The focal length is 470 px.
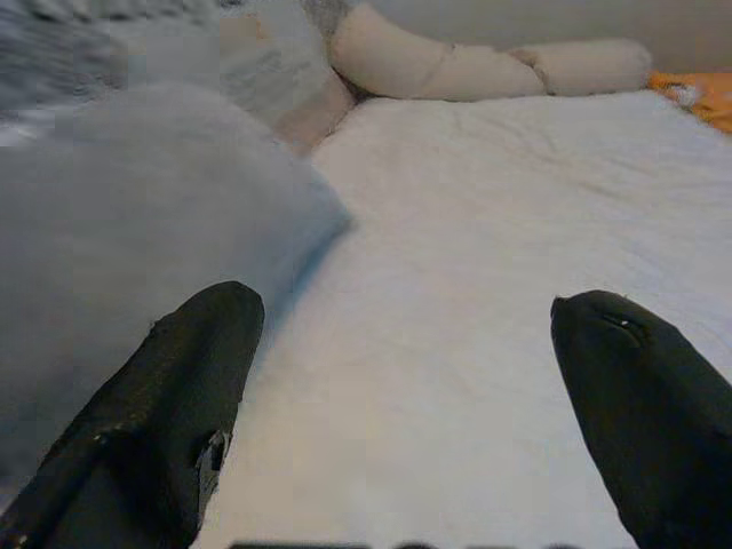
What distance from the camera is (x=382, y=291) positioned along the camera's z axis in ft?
1.512

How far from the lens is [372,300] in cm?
44.8

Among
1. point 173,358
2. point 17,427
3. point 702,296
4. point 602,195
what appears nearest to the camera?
point 173,358

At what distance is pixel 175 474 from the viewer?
65 millimetres

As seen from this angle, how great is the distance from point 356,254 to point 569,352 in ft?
1.426

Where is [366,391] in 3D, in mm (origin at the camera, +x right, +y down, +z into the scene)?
(0, 85, 349)

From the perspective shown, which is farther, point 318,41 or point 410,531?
point 318,41

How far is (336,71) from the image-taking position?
1087mm

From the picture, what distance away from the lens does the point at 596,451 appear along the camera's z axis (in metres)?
0.085

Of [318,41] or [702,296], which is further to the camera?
[318,41]

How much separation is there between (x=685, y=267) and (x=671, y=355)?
0.487 meters

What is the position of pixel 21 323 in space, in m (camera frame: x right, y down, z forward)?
(-0.178, 0.024, 0.244)

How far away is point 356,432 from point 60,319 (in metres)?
0.189

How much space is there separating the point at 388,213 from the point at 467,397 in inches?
12.49

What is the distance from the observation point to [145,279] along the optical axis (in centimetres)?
29.4

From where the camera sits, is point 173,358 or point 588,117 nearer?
point 173,358

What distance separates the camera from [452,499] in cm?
27.8

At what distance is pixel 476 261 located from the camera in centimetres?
49.9

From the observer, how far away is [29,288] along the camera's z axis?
0.253 meters

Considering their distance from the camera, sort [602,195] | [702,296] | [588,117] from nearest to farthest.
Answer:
[702,296] → [602,195] → [588,117]

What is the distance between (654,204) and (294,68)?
0.638 m

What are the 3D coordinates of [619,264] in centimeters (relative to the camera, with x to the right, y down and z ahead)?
(25.8, -1.2, 48.1)

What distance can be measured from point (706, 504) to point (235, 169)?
38.0 centimetres
